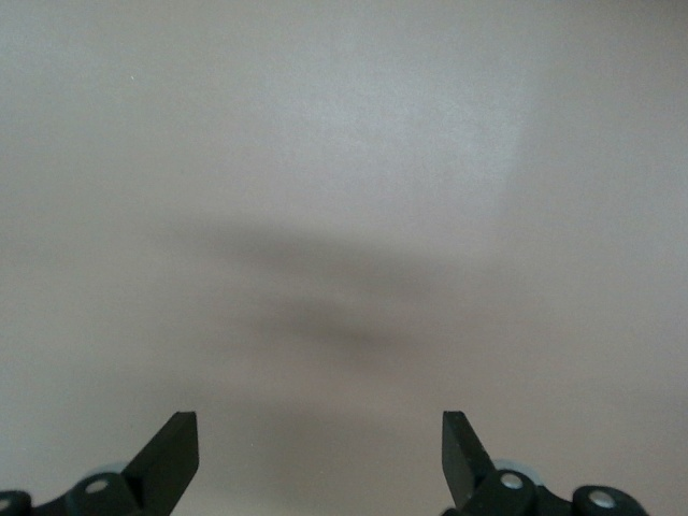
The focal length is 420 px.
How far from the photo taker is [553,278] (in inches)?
16.88

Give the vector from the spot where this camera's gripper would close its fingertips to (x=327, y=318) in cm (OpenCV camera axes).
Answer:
(-1.1, -0.3, 28.0)

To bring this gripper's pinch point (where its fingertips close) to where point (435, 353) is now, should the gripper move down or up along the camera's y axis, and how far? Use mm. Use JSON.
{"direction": "down", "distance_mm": 35}

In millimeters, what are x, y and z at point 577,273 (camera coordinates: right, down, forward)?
(237, 11, 427)

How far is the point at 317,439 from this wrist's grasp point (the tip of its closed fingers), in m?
0.338

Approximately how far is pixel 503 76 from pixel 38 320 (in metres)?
0.549

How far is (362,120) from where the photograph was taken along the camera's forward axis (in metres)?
0.405

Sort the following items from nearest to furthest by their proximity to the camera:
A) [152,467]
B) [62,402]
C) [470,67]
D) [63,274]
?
[152,467] < [470,67] < [63,274] < [62,402]

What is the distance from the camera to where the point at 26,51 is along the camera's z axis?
402 mm

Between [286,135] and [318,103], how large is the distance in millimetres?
44

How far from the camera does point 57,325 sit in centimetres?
45.5

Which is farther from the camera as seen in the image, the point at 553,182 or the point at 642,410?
the point at 642,410

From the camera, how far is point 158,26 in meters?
0.394

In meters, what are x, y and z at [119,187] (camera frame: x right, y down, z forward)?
(-0.233, -0.077, 0.425)

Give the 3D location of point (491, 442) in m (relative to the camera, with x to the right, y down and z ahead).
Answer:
(0.162, 0.202, 0.466)

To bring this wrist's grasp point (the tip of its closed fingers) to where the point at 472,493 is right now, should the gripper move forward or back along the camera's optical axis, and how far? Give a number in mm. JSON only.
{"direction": "back", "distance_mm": 50}

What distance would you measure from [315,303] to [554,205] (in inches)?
10.31

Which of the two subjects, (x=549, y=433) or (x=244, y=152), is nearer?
(x=244, y=152)

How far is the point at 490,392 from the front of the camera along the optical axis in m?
0.454

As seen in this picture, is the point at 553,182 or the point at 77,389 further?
the point at 77,389

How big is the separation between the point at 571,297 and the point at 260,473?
0.398 m

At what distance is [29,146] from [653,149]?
62.0 cm

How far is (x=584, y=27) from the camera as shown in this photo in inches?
15.04

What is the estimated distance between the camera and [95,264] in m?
0.441

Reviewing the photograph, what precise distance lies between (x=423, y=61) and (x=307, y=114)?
0.393ft

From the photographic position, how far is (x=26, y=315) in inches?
17.88

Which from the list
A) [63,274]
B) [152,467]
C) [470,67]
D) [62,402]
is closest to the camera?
[152,467]
